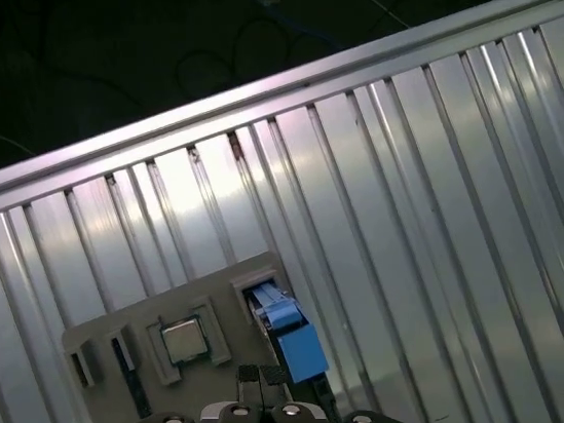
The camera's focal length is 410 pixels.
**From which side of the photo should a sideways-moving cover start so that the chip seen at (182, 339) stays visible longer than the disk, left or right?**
Right

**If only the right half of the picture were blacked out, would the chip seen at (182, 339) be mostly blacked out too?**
No

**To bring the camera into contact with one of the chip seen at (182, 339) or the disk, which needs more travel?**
The chip

